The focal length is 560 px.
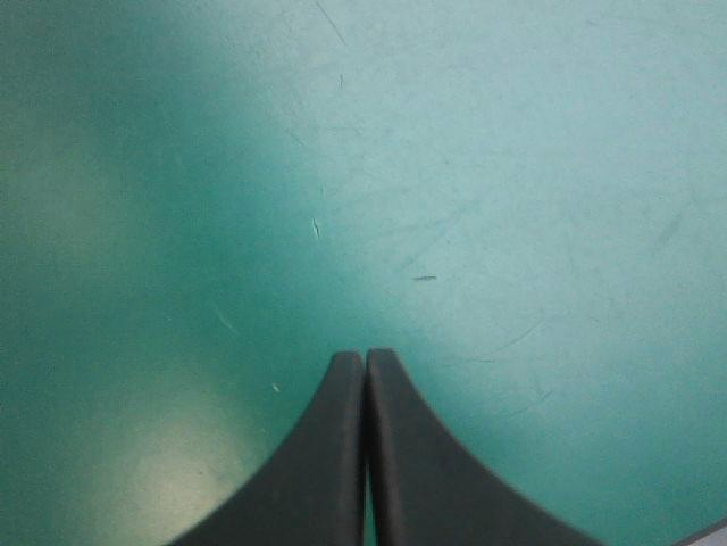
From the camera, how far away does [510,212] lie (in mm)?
237

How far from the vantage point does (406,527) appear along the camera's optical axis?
6.0 cm

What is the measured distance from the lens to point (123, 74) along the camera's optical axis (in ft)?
0.87

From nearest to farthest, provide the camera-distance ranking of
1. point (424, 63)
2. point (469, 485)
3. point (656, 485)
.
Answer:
point (469, 485), point (656, 485), point (424, 63)

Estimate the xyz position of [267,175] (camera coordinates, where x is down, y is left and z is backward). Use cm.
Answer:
(-3.1, 4.1, -25.0)

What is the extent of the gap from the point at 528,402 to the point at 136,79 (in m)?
0.22

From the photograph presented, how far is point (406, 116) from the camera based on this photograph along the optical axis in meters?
0.25

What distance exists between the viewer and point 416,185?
0.24m

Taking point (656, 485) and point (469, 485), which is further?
point (656, 485)

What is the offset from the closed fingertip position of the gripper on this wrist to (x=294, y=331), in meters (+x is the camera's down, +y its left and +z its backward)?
(0.005, 0.029, -0.115)

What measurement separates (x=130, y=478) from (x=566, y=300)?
0.19 m

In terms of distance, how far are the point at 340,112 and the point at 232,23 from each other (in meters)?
0.07

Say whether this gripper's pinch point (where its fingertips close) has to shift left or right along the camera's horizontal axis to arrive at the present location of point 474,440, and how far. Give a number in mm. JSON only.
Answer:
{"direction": "right", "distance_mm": 43}

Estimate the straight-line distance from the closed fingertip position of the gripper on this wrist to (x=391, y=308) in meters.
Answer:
0.11

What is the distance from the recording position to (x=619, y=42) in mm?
247

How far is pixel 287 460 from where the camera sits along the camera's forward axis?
0.08m

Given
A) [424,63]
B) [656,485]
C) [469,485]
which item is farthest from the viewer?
[424,63]

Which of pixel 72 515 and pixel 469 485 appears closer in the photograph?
pixel 469 485

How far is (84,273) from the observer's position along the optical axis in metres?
0.25

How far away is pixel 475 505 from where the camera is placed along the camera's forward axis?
0.07m

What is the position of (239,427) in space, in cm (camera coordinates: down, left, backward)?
(7.4, 4.9, -22.9)

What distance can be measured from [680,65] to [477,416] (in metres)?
0.17

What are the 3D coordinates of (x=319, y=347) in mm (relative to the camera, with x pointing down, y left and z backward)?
(42, 16, -233)

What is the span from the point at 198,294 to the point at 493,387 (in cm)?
12.9

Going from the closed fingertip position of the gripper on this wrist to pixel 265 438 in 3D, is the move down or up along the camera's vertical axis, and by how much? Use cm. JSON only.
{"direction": "down", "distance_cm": 4.6}

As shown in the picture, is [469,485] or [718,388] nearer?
[469,485]

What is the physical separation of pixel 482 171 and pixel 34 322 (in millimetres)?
204
